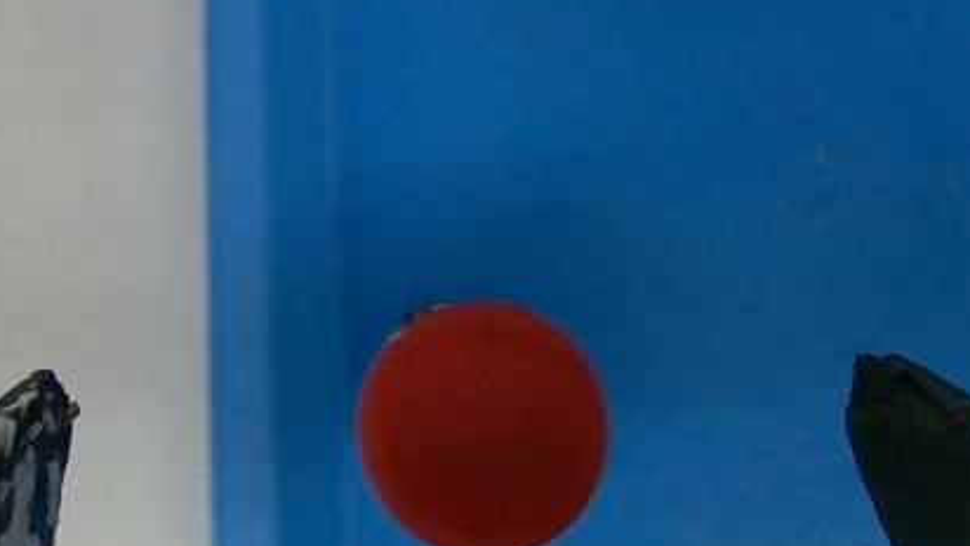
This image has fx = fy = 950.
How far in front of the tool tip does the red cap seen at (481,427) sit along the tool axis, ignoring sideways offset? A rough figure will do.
0.03 meters
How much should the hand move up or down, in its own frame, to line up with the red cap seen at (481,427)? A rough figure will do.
0.03 meters down
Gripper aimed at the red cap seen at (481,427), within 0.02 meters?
no
